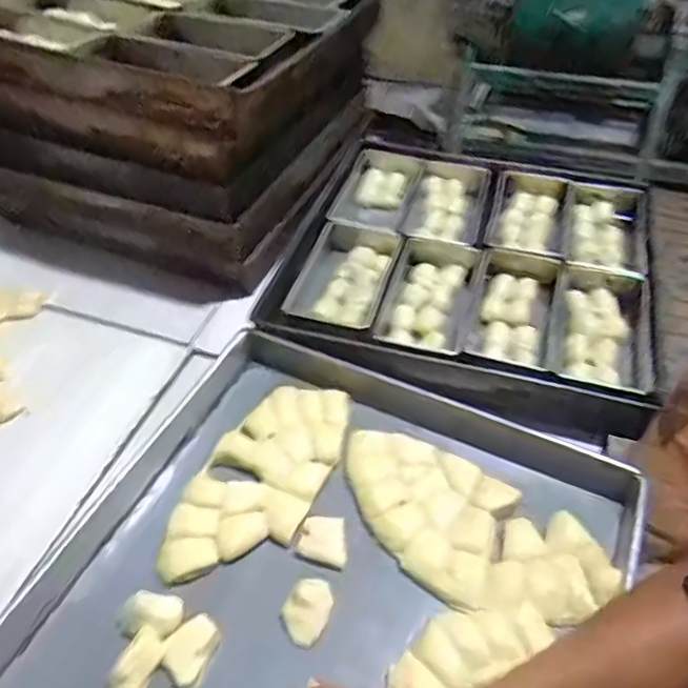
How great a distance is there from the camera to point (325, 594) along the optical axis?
549 mm

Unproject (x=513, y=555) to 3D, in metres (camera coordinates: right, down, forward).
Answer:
(0.156, 0.194, 0.578)

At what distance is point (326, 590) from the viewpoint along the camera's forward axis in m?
0.552

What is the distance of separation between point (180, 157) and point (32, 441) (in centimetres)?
41.5

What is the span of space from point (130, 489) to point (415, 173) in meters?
0.645

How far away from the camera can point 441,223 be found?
0.948m

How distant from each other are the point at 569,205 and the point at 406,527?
1.942ft

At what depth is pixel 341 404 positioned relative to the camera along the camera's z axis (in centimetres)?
69.6

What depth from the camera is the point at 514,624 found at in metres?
0.523

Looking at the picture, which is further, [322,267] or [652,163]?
[652,163]

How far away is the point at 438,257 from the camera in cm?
86.5

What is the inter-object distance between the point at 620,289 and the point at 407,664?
1.764 feet

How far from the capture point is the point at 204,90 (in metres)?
0.663

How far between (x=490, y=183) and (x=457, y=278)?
0.202 m

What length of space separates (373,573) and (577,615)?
0.176m

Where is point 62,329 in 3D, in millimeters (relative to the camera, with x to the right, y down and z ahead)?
(-372, -19, 833)

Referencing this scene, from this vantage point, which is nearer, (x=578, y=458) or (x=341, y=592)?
(x=341, y=592)

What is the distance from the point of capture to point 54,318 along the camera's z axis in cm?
83.1

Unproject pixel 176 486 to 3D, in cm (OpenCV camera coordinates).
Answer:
(-17.8, 15.1, 66.8)

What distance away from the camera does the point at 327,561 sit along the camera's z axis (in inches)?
22.84

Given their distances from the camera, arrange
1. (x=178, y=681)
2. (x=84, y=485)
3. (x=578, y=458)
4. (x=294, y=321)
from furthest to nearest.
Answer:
(x=84, y=485), (x=294, y=321), (x=578, y=458), (x=178, y=681)

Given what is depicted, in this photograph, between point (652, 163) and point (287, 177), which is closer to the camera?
point (287, 177)

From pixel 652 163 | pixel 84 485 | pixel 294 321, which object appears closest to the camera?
pixel 294 321
